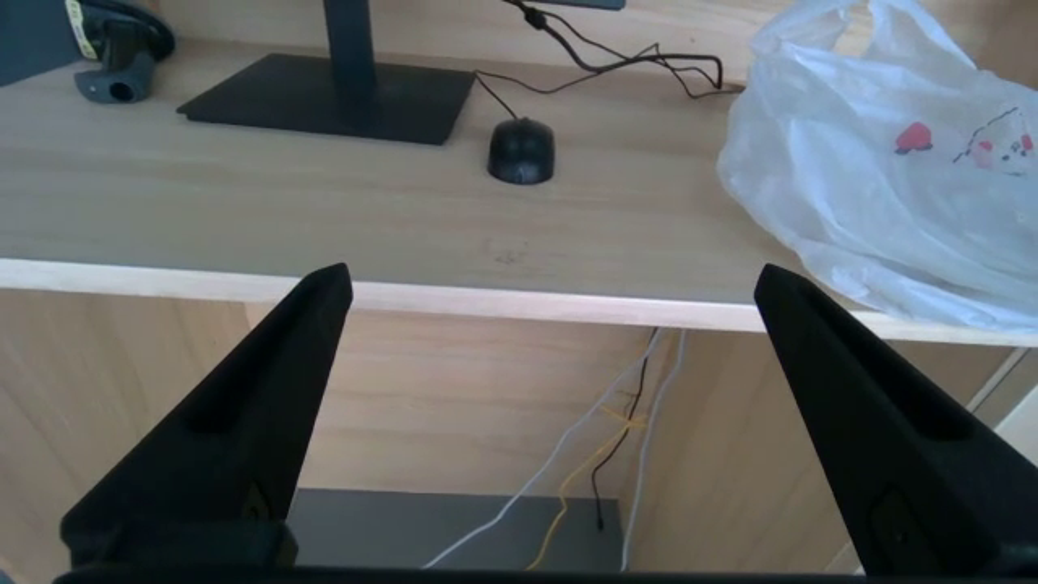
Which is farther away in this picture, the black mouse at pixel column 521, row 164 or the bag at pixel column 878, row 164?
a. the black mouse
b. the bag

a

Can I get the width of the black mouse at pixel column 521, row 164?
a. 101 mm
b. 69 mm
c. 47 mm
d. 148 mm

c

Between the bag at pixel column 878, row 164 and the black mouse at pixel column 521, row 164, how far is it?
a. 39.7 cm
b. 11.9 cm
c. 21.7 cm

c

